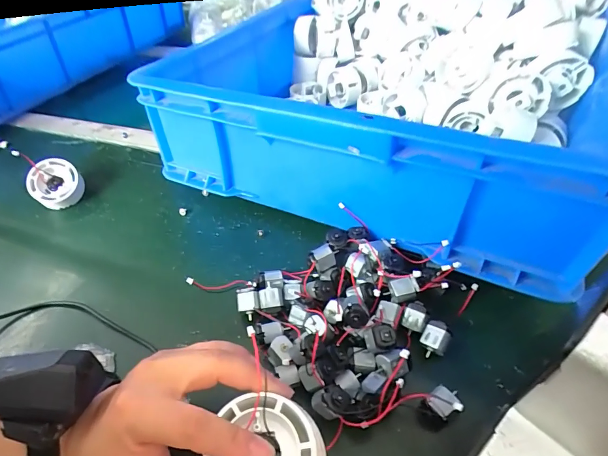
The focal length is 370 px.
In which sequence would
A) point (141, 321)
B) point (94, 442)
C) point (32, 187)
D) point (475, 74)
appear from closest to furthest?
point (94, 442) < point (141, 321) < point (32, 187) < point (475, 74)

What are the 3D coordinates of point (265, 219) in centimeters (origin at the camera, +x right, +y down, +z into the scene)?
(-4.2, -0.9, 39.6)

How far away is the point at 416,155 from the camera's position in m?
0.267

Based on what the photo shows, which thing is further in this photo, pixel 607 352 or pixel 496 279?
pixel 496 279

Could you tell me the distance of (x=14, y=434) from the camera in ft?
0.613

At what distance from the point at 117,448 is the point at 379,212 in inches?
9.96

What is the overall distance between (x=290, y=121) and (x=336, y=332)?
16.8cm

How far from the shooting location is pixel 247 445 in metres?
0.175

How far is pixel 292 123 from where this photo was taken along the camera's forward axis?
28.3 cm

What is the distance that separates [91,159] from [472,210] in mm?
458

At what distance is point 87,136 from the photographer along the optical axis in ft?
1.702

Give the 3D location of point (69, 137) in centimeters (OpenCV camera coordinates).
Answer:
(-34.4, -13.2, 51.4)

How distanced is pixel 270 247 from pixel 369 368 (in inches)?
5.87

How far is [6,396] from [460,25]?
546 mm

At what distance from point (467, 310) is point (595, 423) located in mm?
159

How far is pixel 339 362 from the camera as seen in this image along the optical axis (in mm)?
271

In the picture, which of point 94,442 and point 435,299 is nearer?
point 94,442

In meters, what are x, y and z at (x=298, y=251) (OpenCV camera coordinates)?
(-0.007, 0.023, 0.367)

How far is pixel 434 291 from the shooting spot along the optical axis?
1.102ft

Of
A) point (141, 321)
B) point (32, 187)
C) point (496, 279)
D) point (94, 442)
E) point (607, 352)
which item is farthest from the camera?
point (32, 187)

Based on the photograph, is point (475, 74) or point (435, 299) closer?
point (435, 299)

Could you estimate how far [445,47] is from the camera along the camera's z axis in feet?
1.486

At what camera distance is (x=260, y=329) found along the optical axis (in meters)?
0.295
